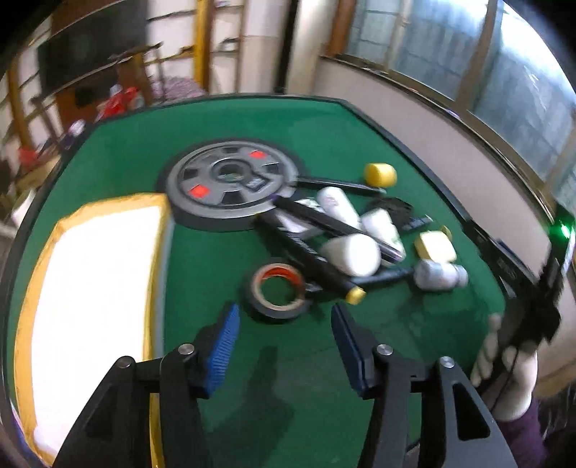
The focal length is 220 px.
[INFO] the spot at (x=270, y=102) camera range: 21.5 inches.
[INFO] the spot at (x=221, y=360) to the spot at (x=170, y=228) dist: 7.7 inches.
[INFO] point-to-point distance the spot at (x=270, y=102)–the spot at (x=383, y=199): 18.8 inches.
